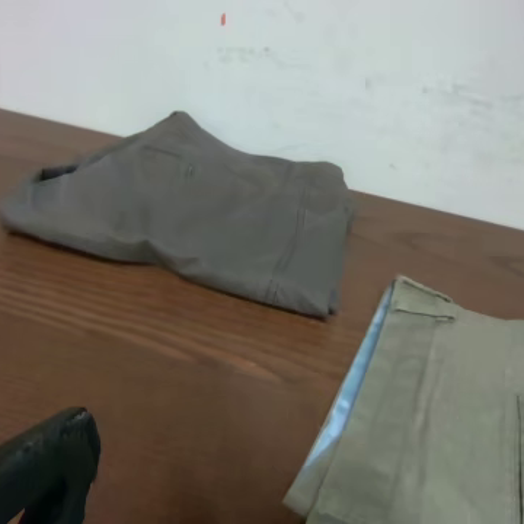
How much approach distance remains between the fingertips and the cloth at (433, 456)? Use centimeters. 13.8 cm
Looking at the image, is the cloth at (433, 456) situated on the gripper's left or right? Right
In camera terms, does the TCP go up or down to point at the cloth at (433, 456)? Down
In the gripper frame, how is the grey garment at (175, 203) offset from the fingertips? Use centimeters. 12.8 cm left, 6.2 cm down and 32.2 cm forward
